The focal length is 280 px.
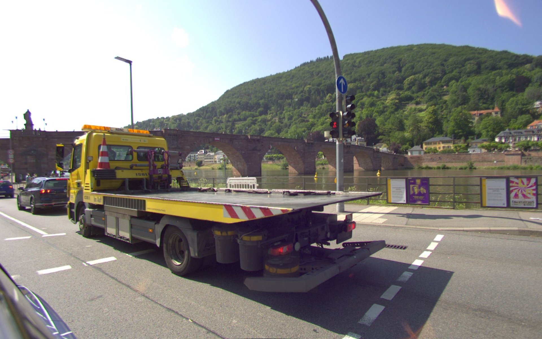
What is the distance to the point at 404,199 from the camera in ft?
32.3

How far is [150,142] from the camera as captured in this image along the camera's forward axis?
744cm

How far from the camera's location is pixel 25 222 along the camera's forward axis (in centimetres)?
940

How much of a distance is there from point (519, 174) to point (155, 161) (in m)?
10.3

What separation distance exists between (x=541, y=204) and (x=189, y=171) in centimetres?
998

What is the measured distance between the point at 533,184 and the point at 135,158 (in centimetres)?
1106

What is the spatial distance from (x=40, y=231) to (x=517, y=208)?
1349 cm

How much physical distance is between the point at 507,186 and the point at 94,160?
443 inches

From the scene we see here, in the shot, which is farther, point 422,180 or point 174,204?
point 422,180

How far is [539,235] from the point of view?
5.76m

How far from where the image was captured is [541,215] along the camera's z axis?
711cm

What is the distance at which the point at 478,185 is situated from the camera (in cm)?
886

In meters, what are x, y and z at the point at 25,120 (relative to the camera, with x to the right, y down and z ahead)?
(-52.52, -10.10, 61.42)

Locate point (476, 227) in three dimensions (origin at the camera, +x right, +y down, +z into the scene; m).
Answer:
(4.83, 1.32, 6.48)

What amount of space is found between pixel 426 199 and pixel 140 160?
8.99m

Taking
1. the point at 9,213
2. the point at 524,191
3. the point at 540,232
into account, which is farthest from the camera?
the point at 9,213

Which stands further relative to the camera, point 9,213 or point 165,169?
point 9,213

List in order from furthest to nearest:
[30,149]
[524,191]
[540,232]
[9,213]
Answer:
[30,149]
[9,213]
[524,191]
[540,232]

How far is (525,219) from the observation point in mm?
6723

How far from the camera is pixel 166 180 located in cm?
740

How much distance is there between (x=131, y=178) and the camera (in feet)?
21.4

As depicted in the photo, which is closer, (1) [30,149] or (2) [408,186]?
(2) [408,186]

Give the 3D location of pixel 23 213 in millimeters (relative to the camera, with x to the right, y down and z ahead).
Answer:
(-10443, 1866, 12066)
